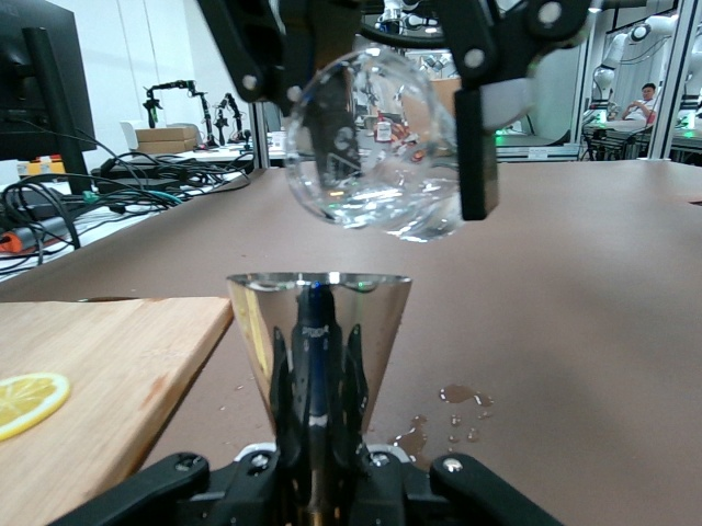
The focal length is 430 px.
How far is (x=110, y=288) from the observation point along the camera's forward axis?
43.6cm

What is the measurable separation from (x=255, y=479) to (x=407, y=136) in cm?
19.1

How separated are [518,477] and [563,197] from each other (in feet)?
2.30

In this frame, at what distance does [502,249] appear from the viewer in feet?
1.67

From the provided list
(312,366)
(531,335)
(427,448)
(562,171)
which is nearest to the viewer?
(312,366)

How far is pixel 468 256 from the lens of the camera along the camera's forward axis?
1.603ft

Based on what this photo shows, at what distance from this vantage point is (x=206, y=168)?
117.5 centimetres

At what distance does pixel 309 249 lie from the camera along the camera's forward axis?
539 millimetres

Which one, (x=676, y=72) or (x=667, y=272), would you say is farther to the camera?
(x=676, y=72)

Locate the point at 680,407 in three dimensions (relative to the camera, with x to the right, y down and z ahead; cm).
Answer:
(18.3, 7.9, 23.7)

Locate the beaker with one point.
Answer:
[373,155]

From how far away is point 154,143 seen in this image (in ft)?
7.58

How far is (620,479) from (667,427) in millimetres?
54

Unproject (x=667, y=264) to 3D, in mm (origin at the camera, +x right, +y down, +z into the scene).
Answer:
(328, -3, 442)

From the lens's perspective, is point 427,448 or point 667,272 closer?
point 427,448

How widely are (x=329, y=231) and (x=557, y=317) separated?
1.141 ft

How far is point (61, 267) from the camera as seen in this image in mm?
503

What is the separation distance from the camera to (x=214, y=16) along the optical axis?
0.18 meters
